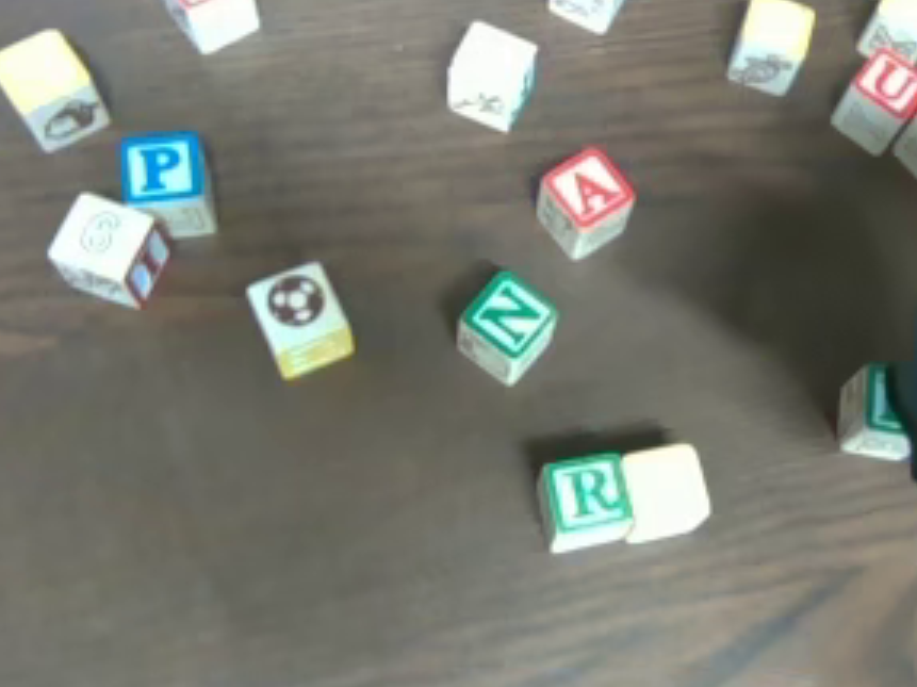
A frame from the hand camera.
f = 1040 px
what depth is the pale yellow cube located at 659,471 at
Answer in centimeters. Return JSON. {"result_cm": 40.3}
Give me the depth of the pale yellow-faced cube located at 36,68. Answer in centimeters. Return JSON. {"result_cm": 40.7}
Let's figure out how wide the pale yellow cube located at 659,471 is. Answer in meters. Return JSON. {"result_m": 0.031}
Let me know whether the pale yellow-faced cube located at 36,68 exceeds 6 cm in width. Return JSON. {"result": false}
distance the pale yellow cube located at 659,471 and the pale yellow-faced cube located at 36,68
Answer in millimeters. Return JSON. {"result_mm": 293}
